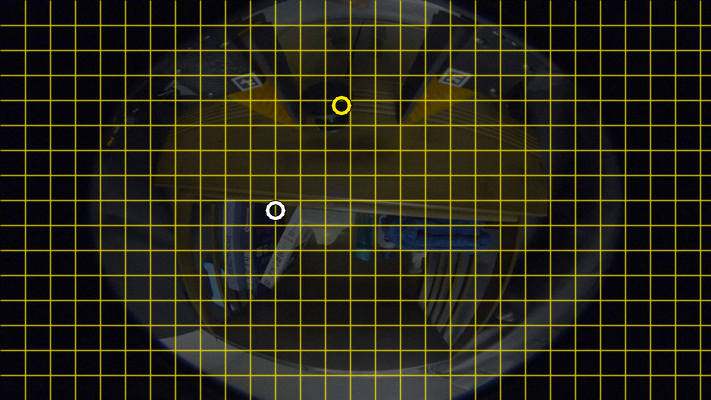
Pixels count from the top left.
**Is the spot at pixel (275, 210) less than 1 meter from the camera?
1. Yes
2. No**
1

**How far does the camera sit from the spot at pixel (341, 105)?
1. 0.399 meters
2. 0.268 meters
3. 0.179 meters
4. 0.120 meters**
4

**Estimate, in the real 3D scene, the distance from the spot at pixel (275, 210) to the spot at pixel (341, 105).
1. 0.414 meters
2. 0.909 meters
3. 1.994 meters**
1

